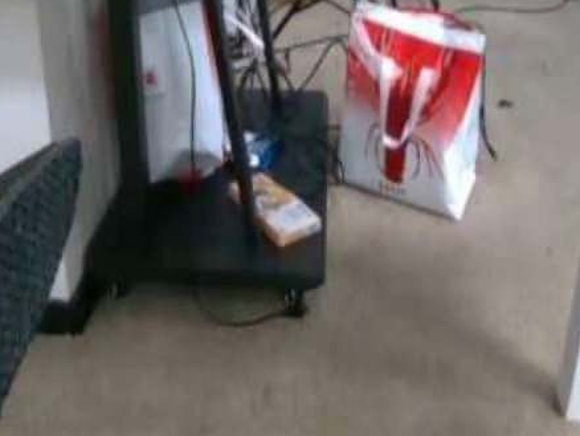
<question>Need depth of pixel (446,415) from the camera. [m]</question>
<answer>0.964 metres</answer>
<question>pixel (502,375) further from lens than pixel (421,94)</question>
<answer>nope</answer>
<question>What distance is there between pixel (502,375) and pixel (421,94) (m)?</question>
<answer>0.460 metres</answer>
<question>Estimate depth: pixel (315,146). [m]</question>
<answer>1.411 metres</answer>
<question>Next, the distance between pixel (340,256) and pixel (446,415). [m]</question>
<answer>0.362 metres</answer>
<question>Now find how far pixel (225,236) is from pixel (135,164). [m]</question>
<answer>0.184 metres</answer>
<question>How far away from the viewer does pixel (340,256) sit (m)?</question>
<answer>1.262 metres</answer>
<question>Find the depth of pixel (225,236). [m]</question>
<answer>1.155 metres</answer>
